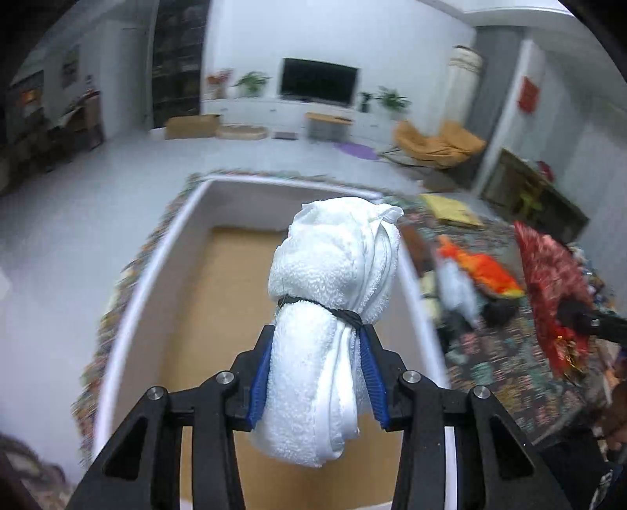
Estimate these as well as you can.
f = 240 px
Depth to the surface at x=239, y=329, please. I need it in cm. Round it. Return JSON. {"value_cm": 30}
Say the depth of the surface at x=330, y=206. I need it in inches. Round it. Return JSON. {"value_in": 5}
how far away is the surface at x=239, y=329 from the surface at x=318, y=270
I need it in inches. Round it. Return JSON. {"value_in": 10}
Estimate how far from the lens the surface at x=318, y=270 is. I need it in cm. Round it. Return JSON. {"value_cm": 9}
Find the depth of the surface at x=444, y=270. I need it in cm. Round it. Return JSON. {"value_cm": 41}
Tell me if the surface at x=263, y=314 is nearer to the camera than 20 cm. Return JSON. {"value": false}
